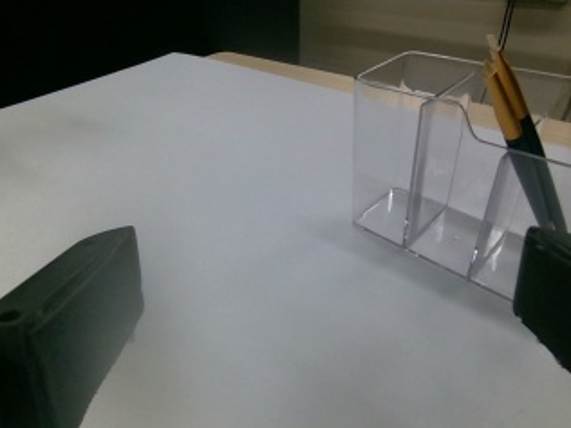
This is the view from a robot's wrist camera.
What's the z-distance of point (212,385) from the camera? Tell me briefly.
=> Estimated at 7.2 inches.
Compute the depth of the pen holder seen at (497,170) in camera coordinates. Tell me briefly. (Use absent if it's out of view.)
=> Maybe 6.9 inches.
